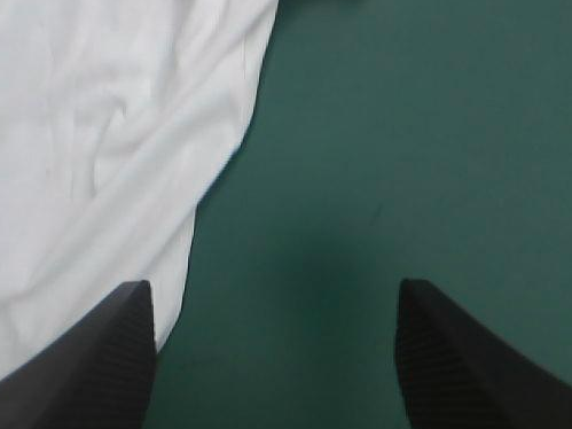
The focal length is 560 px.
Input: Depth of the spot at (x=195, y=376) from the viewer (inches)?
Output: 13.6
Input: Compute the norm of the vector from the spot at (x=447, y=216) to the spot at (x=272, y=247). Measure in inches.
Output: 4.2
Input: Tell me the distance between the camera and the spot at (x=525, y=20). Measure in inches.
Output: 14.0
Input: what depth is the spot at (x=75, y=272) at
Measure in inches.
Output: 13.8
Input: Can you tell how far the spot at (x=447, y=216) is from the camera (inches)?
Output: 13.6
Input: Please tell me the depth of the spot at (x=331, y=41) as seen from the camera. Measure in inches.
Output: 14.1
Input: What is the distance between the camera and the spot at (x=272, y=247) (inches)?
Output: 13.7
